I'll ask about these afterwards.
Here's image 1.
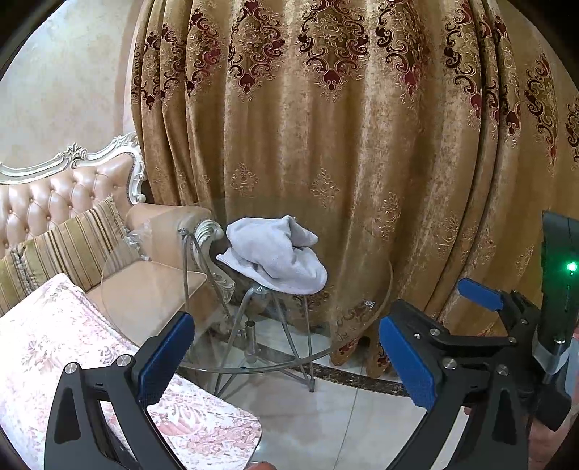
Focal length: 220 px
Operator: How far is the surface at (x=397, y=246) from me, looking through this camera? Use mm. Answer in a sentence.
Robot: From where the picture was taken, the surface at (x=397, y=246) is about 692 mm away.
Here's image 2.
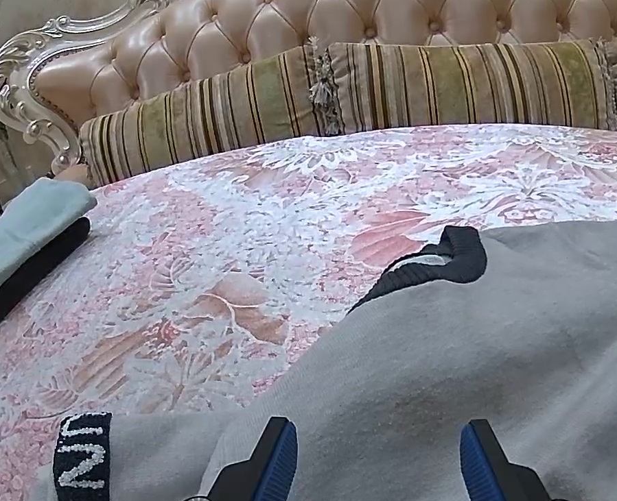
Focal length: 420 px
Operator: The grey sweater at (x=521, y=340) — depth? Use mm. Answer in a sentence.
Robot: The grey sweater at (x=521, y=340) sits 187 mm from the camera.
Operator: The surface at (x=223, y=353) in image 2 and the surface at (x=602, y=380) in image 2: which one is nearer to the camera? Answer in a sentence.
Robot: For the surface at (x=223, y=353) in image 2 versus the surface at (x=602, y=380) in image 2, closer to the camera is the surface at (x=602, y=380) in image 2.
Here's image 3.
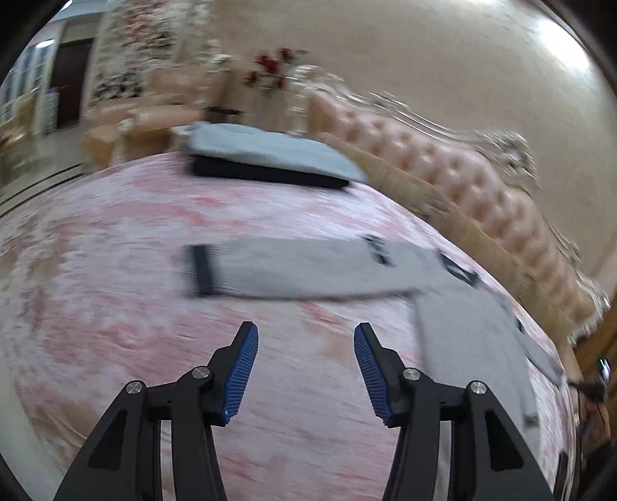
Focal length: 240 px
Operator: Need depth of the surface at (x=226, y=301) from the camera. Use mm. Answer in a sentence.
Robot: The surface at (x=226, y=301) sits 207 mm from the camera.
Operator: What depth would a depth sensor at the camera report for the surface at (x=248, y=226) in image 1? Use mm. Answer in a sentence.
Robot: The surface at (x=248, y=226) in image 1 appears at a camera distance of 439 mm.
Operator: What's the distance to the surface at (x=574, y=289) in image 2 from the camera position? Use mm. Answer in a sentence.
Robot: Seen from the camera, the surface at (x=574, y=289) in image 2 lies at a depth of 218 mm.
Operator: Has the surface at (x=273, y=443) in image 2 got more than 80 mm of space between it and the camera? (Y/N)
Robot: Y
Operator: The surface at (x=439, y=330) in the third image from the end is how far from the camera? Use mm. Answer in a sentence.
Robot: The camera is separated from the surface at (x=439, y=330) in the third image from the end by 75 mm.
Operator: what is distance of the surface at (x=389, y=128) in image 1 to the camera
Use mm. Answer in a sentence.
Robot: The surface at (x=389, y=128) in image 1 sits 473 mm from the camera.
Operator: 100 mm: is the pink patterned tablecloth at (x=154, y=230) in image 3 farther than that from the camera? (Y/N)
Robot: Y
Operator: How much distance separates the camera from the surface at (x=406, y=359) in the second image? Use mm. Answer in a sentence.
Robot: Looking through the camera, the surface at (x=406, y=359) in the second image is about 182 mm away.
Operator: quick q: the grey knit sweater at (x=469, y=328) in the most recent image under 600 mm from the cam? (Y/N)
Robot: Y
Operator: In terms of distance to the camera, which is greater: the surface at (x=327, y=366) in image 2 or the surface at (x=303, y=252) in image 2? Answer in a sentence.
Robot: Out of the surface at (x=327, y=366) in image 2 and the surface at (x=303, y=252) in image 2, the one further from the camera is the surface at (x=303, y=252) in image 2.
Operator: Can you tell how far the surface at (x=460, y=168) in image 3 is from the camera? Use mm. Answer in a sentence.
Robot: Relative to the camera, the surface at (x=460, y=168) in image 3 sits at a depth of 799 mm.
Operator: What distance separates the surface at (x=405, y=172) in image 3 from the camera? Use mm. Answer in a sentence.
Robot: The depth of the surface at (x=405, y=172) in image 3 is 796 mm.
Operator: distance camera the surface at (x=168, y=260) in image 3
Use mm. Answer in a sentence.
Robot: The surface at (x=168, y=260) in image 3 has a depth from the camera of 218 mm.
